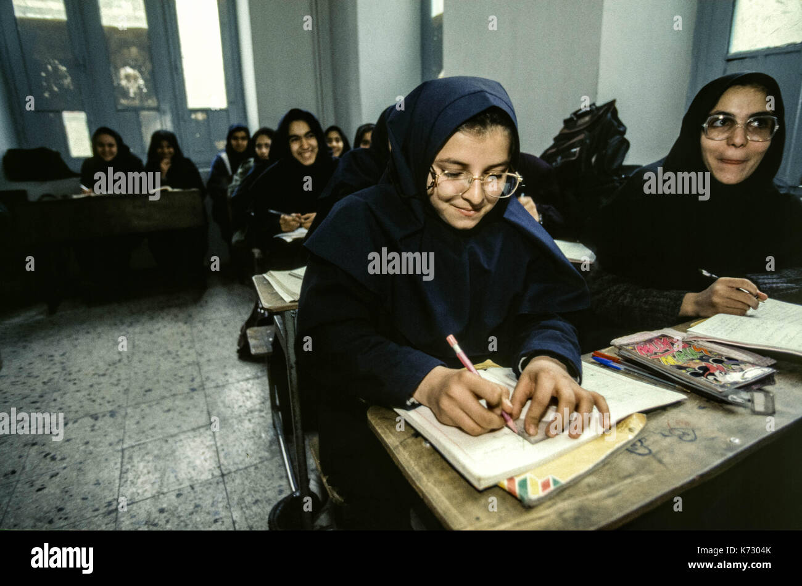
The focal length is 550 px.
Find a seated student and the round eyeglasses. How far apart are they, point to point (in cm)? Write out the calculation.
Seated student: at (442, 298), depth ≈ 75.9 cm
Round eyeglasses: at (467, 179), depth ≈ 74.3 cm
Offset across the image ≈ 16.6 cm
Depth offset = 75.9 - 74.3 = 1.6 cm
Distance = √(offset across the image² + depth offset²) = √(16.6² + 1.6²) = 16.7 cm
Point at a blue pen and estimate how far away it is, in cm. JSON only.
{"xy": [628, 369], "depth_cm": 71.9}
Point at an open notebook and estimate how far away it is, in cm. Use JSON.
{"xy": [518, 449], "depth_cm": 53.2}
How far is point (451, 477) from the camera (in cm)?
51.3
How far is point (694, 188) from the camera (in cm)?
113.4
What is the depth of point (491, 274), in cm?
78.3
